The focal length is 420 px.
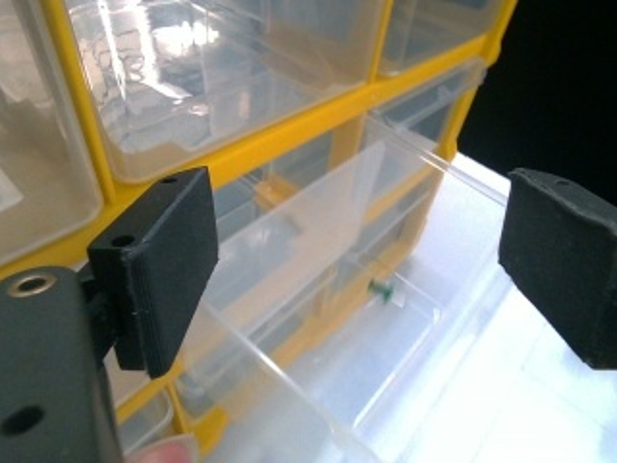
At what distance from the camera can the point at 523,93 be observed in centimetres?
82.9

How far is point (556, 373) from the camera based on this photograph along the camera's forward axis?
0.339m

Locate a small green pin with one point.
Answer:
[384, 290]

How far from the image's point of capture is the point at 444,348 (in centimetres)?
33.8

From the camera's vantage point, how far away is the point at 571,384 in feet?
1.091

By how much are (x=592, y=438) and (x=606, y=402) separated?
0.129ft

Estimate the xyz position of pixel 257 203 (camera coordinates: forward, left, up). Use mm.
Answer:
(283, 34, 19)

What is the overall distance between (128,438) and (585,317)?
181mm

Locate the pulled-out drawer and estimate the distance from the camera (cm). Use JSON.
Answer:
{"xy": [328, 319], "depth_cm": 33.2}

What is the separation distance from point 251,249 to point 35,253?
2.74 inches

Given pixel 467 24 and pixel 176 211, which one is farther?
pixel 467 24

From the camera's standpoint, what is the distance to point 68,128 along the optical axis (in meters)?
0.096

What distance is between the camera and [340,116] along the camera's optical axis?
7.01 inches

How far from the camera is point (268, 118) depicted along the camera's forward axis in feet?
0.490

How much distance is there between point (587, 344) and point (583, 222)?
24 millimetres

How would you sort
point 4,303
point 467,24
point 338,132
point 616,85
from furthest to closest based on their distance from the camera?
point 616,85, point 467,24, point 338,132, point 4,303

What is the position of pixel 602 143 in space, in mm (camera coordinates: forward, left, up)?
(771, -568, 169)

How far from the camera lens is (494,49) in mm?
257

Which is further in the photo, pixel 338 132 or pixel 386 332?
pixel 386 332
